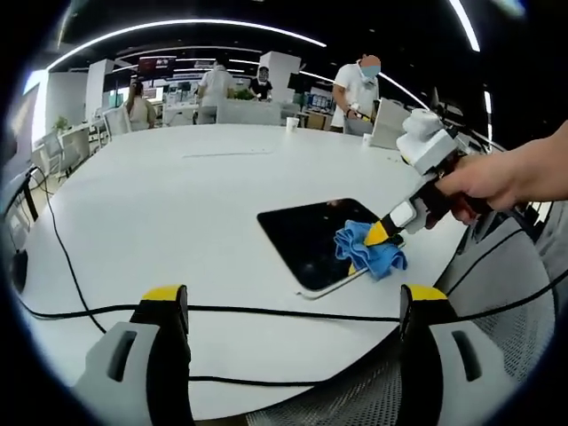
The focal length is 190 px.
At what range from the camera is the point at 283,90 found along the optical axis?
4.365m

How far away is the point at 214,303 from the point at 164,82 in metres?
5.731

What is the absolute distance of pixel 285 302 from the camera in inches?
7.74

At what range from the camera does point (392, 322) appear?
181 mm

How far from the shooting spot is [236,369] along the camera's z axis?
0.406 ft

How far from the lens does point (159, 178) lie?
39.1 centimetres

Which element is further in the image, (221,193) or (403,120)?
(403,120)

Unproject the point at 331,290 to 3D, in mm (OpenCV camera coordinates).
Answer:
(50, 95, 217)

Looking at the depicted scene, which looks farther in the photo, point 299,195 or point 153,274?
point 299,195

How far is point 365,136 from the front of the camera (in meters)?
1.211

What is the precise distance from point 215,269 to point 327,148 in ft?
2.611

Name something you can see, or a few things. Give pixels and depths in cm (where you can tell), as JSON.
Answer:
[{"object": "paper cup", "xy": [292, 123], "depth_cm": 103.1}, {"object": "bunched blue cleaning cloth", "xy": [368, 248], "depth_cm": 25.4}, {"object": "white table", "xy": [177, 204], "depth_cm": 31.5}, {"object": "dark rectangular mirror", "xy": [315, 235]}]

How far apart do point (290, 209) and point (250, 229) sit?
3.67 inches

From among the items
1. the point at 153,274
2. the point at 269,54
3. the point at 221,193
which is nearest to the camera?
the point at 153,274

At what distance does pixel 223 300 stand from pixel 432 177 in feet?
0.901

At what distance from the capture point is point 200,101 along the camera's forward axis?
2065mm

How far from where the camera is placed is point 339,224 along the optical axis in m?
0.332

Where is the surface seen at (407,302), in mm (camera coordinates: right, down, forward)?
(63, 48, 79)
